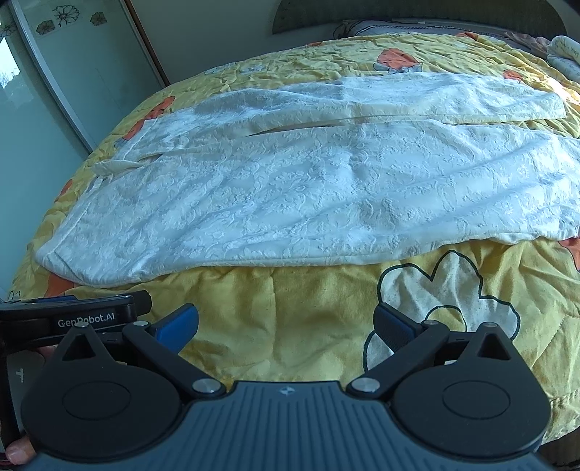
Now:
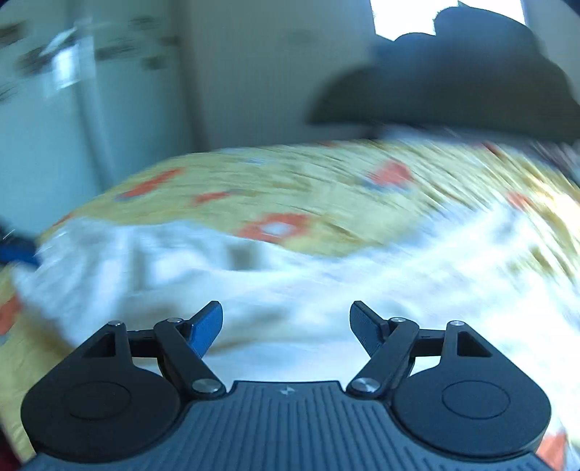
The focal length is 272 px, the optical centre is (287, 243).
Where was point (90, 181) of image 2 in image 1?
[71, 149]
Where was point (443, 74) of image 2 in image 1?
out of view
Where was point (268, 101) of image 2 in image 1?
[230, 22]
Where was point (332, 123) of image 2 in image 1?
[301, 29]
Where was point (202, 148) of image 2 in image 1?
[170, 83]
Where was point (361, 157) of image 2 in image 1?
[357, 49]
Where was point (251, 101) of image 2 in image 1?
[212, 26]
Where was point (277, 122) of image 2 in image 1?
[243, 39]
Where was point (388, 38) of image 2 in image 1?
out of view
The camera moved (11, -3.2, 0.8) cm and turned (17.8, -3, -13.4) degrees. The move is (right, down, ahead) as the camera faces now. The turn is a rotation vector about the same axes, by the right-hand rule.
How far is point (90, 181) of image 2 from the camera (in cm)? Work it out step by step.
Match in image 1: (71, 149)
Lens distortion: too large to triangulate
Estimated depth: about 94.2 cm
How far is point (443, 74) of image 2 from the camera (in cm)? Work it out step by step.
Match in image 1: out of view, so can't triangulate
Estimated depth: about 106.1 cm
